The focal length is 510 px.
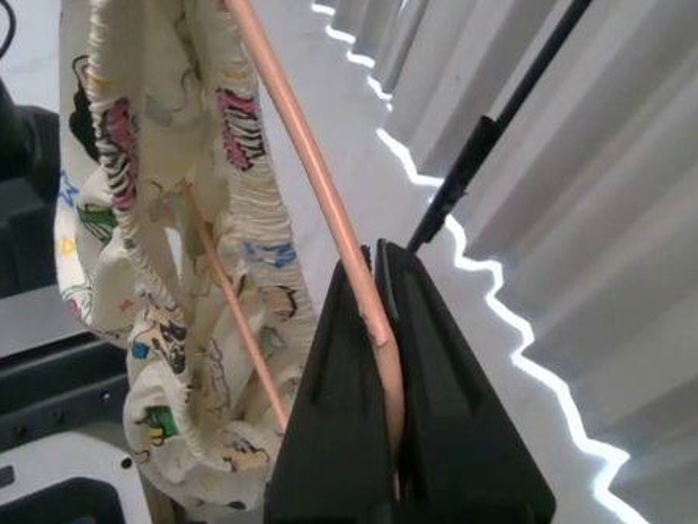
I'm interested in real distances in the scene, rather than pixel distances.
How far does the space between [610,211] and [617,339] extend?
0.33 metres

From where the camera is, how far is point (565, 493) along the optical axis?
3.876 feet

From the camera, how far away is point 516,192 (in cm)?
146.1

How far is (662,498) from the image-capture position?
1.20 meters

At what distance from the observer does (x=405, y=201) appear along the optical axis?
1605 millimetres

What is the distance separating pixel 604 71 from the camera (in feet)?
3.81

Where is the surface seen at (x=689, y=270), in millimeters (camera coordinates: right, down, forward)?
(737, 19, 1102)

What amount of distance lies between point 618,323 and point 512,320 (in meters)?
0.27

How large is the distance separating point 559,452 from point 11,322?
1.23 meters

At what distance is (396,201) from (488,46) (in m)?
0.52

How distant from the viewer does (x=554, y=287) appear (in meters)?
1.43

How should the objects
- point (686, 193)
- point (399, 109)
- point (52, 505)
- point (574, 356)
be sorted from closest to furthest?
1. point (52, 505)
2. point (686, 193)
3. point (574, 356)
4. point (399, 109)

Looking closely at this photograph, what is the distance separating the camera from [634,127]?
45.00 inches

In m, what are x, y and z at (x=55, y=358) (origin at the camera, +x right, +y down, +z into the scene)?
(-0.219, 0.072, 0.363)

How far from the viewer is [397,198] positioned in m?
1.61

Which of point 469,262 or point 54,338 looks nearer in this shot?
point 54,338

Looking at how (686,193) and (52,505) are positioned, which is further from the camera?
(686,193)

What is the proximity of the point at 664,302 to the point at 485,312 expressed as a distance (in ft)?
1.42

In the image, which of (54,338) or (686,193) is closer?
(54,338)

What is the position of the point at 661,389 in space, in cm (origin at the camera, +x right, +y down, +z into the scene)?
(74.4, 30.5, 120.7)

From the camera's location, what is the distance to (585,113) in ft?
4.04

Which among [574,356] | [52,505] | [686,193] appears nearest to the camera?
[52,505]

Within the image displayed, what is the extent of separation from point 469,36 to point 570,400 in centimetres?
106.5
